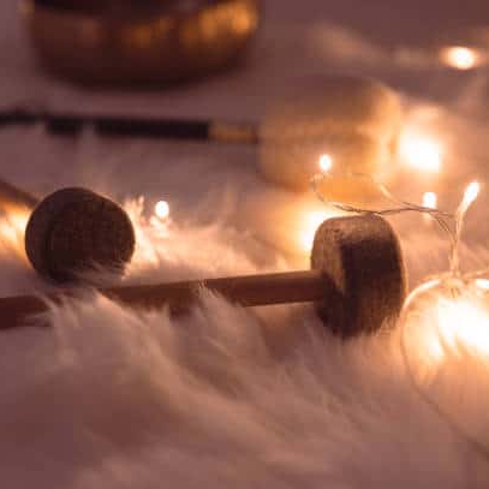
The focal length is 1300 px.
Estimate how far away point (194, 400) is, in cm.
48.4
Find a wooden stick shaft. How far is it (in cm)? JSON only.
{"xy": [88, 120], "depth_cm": 71.0}
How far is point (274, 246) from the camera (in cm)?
60.0
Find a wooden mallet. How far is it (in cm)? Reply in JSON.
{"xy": [278, 133], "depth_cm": 64.0}
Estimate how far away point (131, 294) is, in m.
0.521
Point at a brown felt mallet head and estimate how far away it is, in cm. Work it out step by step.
Pixel: (359, 273)
Opposite edges: (355, 216), (364, 332)
Apparent size = sqrt((364 - 355)^2 + (332 - 216)^2) = 116 px
Physical size ≈ 4.5 cm
Distance from the camera = focal length * physical size / apparent size = 1300 * 4.5 / 116 = 50.4 cm
